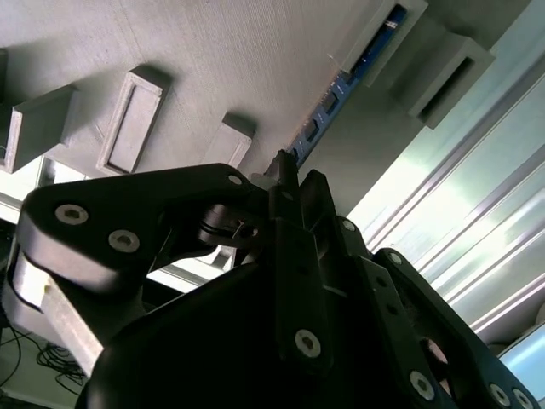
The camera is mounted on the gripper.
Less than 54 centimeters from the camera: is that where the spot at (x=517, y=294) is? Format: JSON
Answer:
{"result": true}
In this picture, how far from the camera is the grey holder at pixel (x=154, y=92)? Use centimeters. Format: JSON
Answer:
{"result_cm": 15.4}
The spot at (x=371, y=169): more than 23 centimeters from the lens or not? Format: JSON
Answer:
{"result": false}
